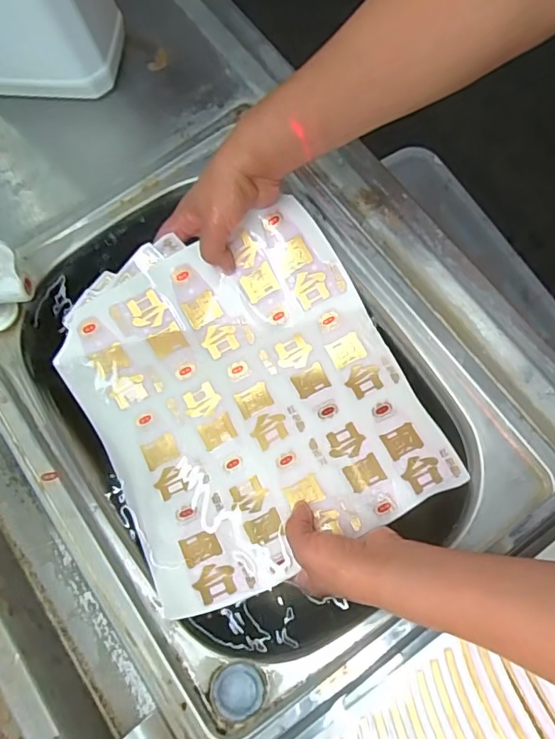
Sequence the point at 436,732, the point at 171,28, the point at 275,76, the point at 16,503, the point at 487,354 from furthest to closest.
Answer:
the point at 171,28
the point at 275,76
the point at 16,503
the point at 487,354
the point at 436,732

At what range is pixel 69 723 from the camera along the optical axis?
35.6 cm

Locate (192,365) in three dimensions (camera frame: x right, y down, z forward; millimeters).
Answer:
(-78, -1, 493)

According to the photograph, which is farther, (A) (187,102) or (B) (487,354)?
(A) (187,102)

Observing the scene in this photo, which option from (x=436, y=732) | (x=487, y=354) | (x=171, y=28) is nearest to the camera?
(x=436, y=732)

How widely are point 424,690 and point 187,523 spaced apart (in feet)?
0.75

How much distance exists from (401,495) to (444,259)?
0.21 metres

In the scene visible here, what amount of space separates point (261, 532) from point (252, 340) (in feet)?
0.58

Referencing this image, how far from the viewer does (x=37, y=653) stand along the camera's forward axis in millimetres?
377

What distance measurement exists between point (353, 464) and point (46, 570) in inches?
11.06

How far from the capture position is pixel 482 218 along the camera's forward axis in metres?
0.97

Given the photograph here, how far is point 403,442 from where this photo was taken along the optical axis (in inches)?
17.24

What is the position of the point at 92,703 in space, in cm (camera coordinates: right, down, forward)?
(-14.8, 26.8, 39.8)

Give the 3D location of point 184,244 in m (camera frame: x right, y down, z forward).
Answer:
(-0.082, -0.110, 0.490)

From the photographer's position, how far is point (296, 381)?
47.8 cm

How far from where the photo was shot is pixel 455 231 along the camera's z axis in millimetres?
1031

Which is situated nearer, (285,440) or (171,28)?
(285,440)

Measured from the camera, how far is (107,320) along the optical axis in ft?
1.61

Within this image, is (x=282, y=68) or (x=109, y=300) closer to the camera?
(x=109, y=300)

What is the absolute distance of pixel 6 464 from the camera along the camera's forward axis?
48.9 cm

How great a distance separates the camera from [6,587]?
15.67 inches

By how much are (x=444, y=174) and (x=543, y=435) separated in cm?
74.9

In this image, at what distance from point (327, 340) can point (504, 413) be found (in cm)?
16.9
